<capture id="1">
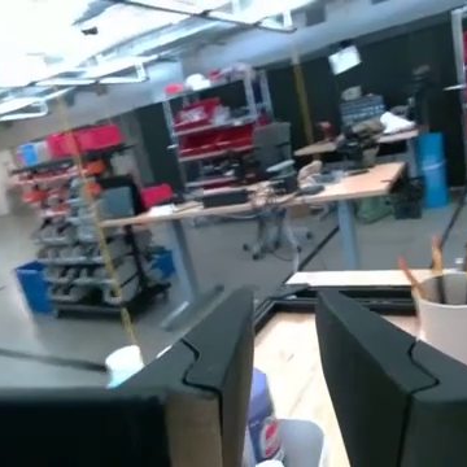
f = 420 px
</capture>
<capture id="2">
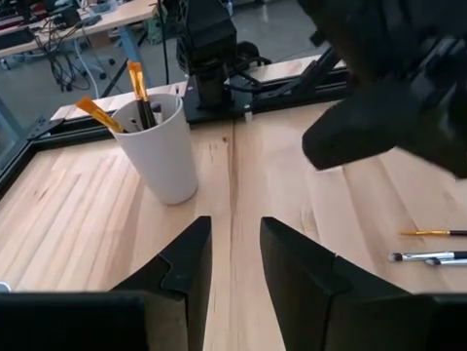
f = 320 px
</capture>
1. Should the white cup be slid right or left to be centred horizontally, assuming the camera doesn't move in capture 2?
right
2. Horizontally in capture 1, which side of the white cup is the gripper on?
left
